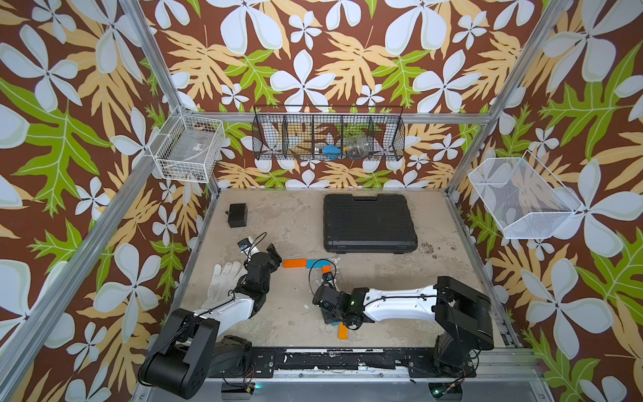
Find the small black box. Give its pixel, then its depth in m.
(237, 213), 1.087 m
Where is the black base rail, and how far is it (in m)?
(418, 364), 0.753 m
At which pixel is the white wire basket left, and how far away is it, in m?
(186, 152), 0.861 m
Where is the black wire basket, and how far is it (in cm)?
(285, 132), 97.8 cm
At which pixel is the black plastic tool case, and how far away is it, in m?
(382, 223), 1.008 m
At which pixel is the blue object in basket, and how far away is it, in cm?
(332, 151), 96.4 cm
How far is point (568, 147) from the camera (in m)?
0.681
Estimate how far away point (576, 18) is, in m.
0.658
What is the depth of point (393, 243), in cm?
95.5
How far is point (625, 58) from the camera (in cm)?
54.6
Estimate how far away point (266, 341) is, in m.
0.800
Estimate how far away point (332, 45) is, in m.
0.776
